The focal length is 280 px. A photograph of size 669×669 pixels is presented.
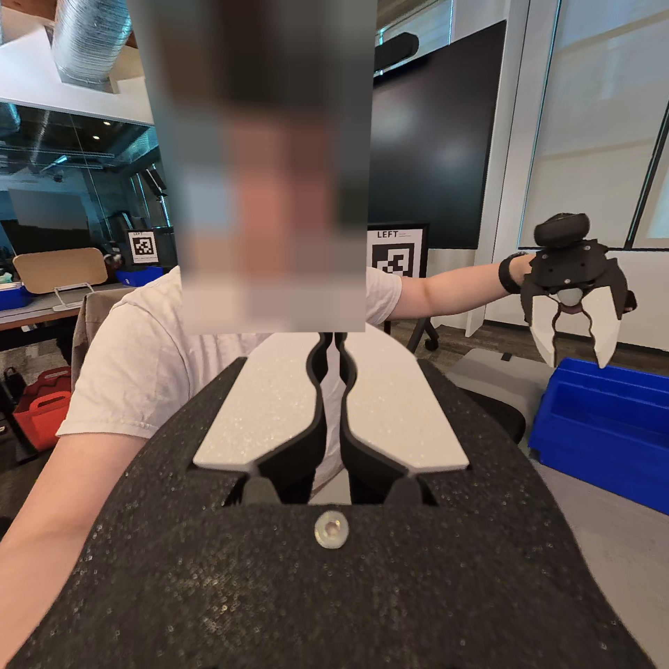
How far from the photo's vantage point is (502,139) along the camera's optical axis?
2.292m

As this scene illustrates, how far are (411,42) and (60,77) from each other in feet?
11.838

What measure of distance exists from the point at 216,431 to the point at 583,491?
536mm

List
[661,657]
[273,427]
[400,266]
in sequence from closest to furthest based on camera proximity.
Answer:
[273,427] < [661,657] < [400,266]

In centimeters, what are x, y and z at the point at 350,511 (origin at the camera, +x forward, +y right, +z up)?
(5.1, 0.3, -3.2)

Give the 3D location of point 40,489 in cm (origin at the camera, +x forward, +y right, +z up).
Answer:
(24.7, -25.8, -13.6)

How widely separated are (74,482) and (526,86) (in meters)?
3.336

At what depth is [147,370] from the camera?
1.074 ft

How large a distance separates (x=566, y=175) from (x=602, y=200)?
1.085ft

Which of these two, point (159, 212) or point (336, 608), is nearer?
point (336, 608)

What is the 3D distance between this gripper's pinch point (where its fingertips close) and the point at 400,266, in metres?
0.911

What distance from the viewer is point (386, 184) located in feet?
5.881

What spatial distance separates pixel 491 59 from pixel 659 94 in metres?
1.528

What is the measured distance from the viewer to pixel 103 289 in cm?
177.1

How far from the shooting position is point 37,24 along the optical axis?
260.3cm

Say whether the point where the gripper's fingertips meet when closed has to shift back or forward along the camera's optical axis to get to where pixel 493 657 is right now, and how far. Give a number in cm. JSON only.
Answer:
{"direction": "back", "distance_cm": 10.6}

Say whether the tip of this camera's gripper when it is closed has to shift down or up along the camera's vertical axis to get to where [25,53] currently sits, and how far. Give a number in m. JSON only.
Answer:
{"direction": "up", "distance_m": 2.611}

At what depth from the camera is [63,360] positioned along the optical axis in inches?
101.70

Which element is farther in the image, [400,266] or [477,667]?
[400,266]

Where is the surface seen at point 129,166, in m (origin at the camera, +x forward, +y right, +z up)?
(4.037, -2.944, 2.418)

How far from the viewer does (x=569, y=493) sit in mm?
394

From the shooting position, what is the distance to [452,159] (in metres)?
1.520

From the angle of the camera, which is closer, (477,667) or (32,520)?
(477,667)

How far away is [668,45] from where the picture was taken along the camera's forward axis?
1762mm

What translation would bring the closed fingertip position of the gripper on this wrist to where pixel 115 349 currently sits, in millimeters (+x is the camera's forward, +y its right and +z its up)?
(183, -254, -27)

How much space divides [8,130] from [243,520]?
580.2 centimetres

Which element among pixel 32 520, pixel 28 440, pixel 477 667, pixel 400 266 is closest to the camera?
pixel 477 667
